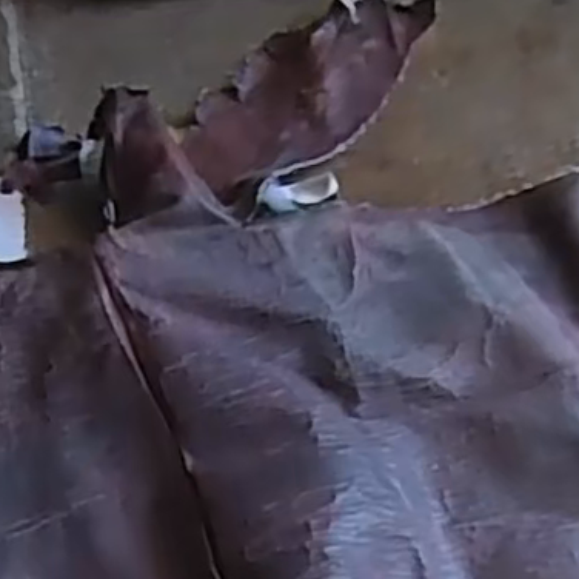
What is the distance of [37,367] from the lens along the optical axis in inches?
26.02

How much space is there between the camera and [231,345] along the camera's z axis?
0.662m

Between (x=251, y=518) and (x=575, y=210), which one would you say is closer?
(x=251, y=518)

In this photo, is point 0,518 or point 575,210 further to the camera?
point 575,210

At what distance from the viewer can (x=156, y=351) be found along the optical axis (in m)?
0.642

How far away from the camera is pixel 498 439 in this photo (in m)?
0.643

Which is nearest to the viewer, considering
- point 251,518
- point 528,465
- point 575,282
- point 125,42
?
point 251,518

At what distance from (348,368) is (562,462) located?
14.9cm

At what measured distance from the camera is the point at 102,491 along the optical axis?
0.606m

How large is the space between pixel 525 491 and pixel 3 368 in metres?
0.357

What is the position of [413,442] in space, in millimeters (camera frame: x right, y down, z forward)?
(81, 100, 641)

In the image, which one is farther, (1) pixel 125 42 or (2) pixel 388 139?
(1) pixel 125 42

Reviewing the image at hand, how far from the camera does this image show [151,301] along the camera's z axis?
669mm

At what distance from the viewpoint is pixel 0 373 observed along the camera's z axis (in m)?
0.662

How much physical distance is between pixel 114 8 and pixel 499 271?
0.475 meters

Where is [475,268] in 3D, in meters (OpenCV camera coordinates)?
(0.133, -0.015, 0.713)

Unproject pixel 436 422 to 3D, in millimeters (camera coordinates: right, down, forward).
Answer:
(98, 89, 654)

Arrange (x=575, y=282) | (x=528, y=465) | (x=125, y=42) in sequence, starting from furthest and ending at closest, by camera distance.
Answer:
(x=125, y=42), (x=575, y=282), (x=528, y=465)

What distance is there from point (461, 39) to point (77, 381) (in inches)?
18.95

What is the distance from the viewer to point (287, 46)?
2.924 ft

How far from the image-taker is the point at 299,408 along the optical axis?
60.9 cm

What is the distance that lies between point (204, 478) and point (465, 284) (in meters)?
0.234
